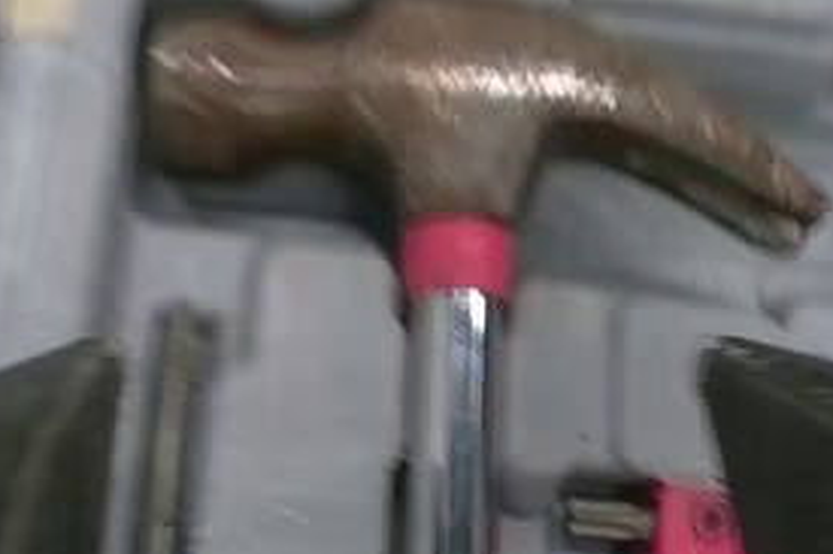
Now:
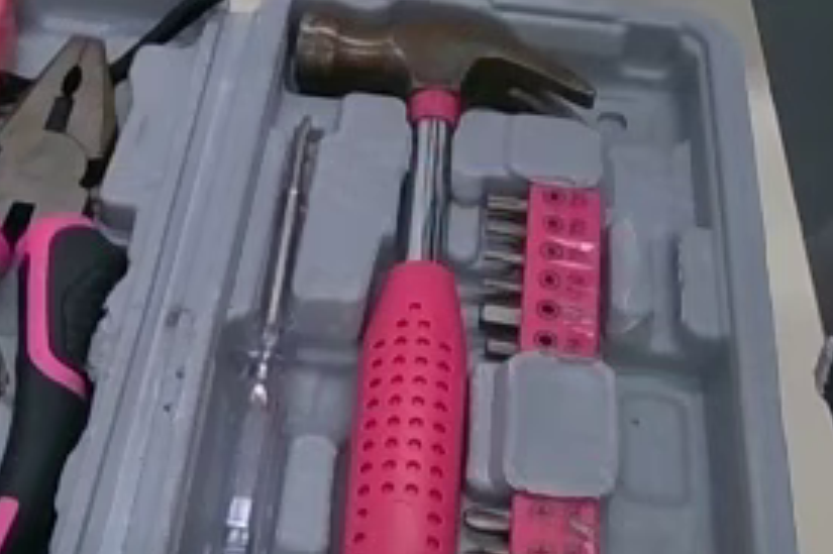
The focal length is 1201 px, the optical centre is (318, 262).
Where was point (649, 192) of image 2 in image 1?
out of view
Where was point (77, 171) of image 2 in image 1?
out of view
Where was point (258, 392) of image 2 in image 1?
out of view
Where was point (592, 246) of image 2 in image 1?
out of view
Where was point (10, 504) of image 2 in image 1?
out of view
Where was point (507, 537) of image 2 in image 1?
out of view
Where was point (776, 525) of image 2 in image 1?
out of view
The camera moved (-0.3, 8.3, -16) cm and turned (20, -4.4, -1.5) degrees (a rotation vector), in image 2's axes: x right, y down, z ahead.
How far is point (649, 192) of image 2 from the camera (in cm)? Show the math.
Same point in image 1: out of view, so can't triangulate
Estimated depth ≈ 27.4 cm
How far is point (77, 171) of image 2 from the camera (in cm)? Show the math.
Same point in image 1: out of view, so can't triangulate
Estimated depth ≈ 26.6 cm
